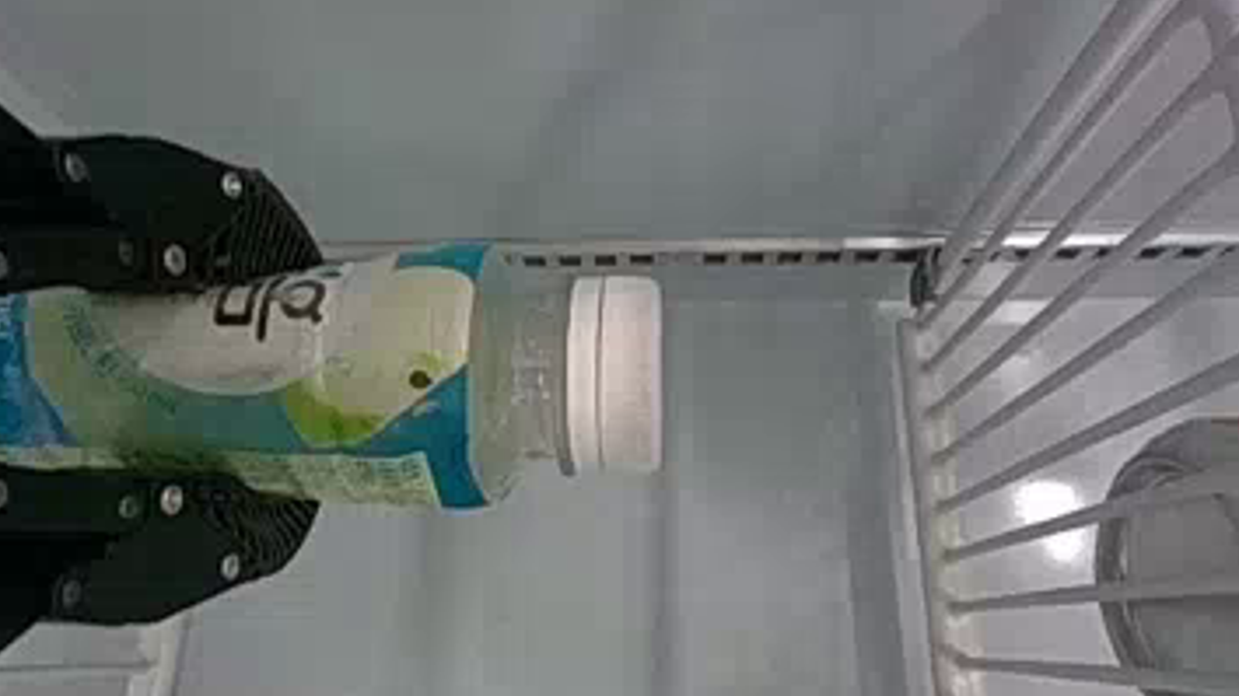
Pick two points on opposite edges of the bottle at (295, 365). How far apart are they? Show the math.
Real size ≈ 4.3 cm
Edges: (295, 274), (295, 494)
Size in pixels = 494 − 274 = 220 px
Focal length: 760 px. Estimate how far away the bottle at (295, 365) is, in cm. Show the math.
Depth = focal length × real size / size in pixels = 760 × 4.3 / 220 = 14.9 cm
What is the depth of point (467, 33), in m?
0.195
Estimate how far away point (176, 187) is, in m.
0.136
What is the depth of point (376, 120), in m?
0.229
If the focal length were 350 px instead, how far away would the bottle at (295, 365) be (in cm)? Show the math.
Depth = focal length × real size / size in pixels = 350 × 4.3 / 220 = 6.8 cm
